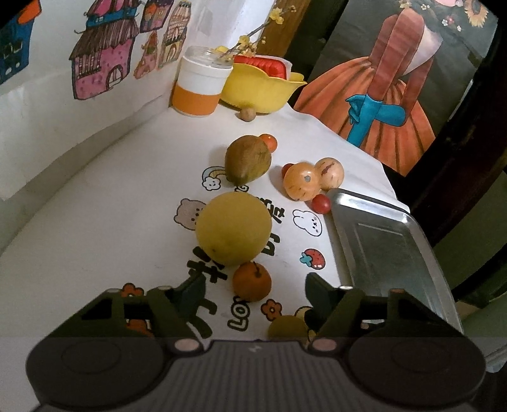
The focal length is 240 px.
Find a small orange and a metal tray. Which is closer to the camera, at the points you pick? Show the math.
Small orange: at (250, 278), depth ≈ 16.5 cm
Metal tray: at (388, 252), depth ≈ 28.8 cm
Depths: 16.5 < 28.8
Closer: small orange
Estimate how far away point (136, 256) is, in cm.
16.3
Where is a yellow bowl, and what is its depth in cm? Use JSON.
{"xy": [249, 86], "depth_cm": 36.8}
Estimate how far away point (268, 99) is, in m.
0.401
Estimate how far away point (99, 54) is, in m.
0.128
